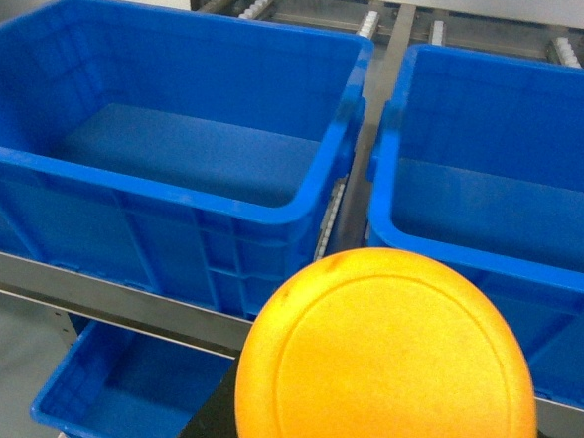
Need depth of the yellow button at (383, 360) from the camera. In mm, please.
Depth: 70 millimeters.
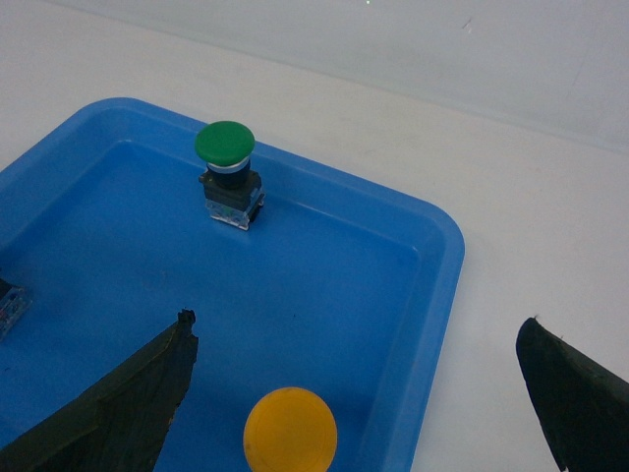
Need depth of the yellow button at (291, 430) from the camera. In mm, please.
Depth: 157 millimeters.
